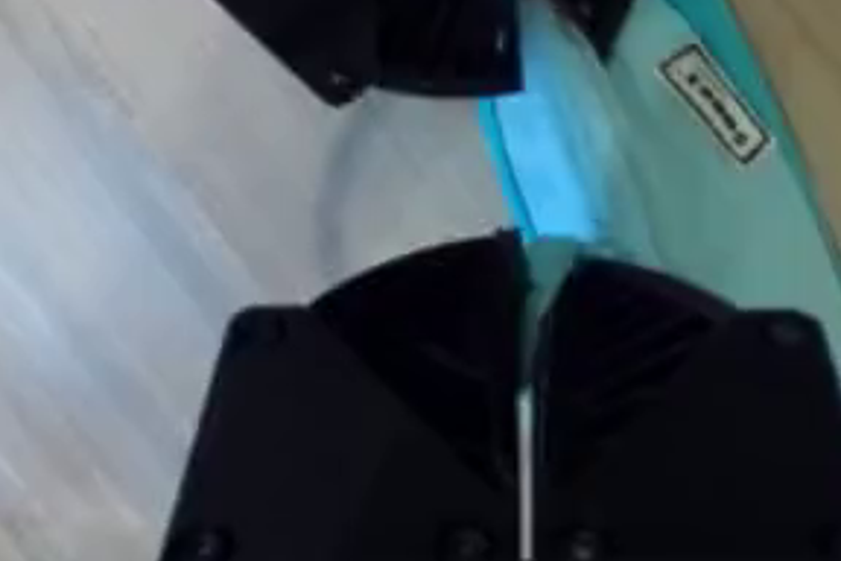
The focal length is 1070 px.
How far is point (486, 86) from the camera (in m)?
0.23
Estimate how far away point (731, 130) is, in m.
0.26
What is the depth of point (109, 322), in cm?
35.4
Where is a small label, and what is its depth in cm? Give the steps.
Pixel: (687, 68)
Edges: (674, 52), (759, 153)
Size in the image = √((759 − 674)² + (153 − 52)²) = 132 px
True size ≈ 3.3 cm
Depth = focal length × true size / size in the image = 1070 × 3.3 / 132 = 26.8 cm
